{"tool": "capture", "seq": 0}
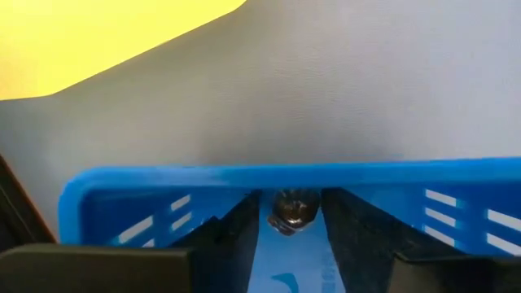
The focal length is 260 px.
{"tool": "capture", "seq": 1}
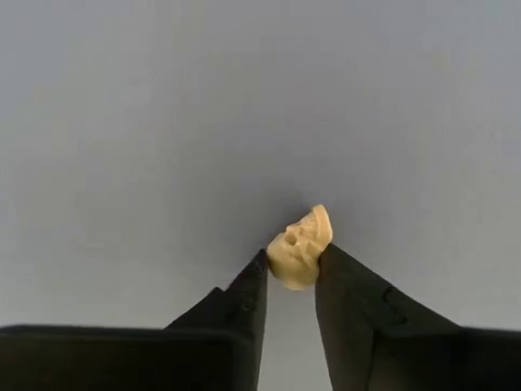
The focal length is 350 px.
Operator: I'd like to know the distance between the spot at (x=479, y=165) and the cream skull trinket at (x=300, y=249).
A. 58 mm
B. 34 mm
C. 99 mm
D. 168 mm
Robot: A
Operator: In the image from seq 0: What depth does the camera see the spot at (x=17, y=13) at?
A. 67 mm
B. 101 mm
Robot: B
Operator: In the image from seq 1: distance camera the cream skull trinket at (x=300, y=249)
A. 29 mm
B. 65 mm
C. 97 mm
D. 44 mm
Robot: C
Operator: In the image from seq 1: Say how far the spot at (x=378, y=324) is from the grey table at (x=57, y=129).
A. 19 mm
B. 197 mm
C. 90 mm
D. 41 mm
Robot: C
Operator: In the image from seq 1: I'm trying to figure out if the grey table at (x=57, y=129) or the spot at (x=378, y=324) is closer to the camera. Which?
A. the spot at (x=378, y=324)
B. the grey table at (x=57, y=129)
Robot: A
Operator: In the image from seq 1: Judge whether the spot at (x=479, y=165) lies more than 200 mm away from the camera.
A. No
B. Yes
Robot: A
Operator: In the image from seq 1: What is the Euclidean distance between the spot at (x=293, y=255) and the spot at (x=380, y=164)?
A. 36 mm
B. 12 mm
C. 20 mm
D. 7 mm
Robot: A
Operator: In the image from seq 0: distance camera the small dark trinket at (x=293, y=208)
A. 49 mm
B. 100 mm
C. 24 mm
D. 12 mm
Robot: B
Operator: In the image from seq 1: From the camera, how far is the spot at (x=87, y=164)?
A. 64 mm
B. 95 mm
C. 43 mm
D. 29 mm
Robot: B
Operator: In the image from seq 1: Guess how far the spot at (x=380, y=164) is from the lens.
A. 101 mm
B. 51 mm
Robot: A
